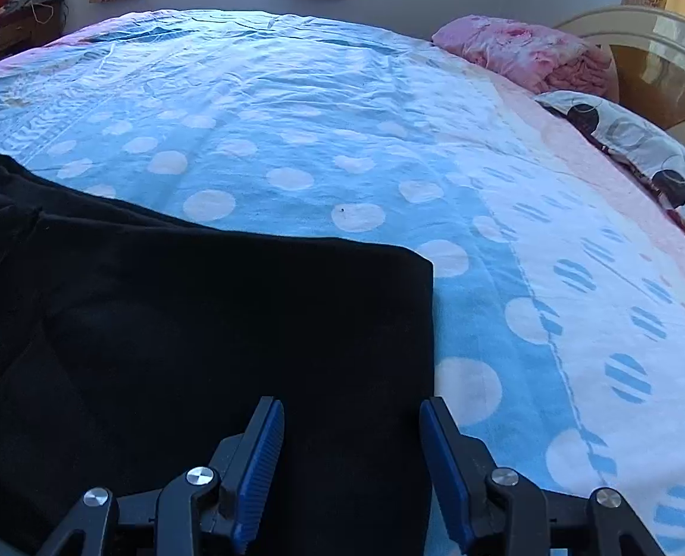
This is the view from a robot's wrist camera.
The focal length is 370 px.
Of the spot at [102, 44] and the spot at [380, 322], which one is farther from the camera?
the spot at [102, 44]
At what distance from the camera does the spot at [442, 353] appear?
around 0.145 meters
which of the spot at [150, 125] and the spot at [603, 367] does the camera see from farther away
the spot at [150, 125]
Let me know the depth of the spot at [104, 56].
around 0.466 meters
the depth at the spot at [616, 100]?
around 0.885 meters
What is the distance between the spot at [150, 125] and the spot at [603, 367], measured point to point?
around 0.376 meters
Can you estimate how far the spot at [442, 353] is from the spot at [102, 44]?
around 0.914 meters
How far are the spot at [380, 322] and the spot at [616, 100] from each other?
around 1.346 meters
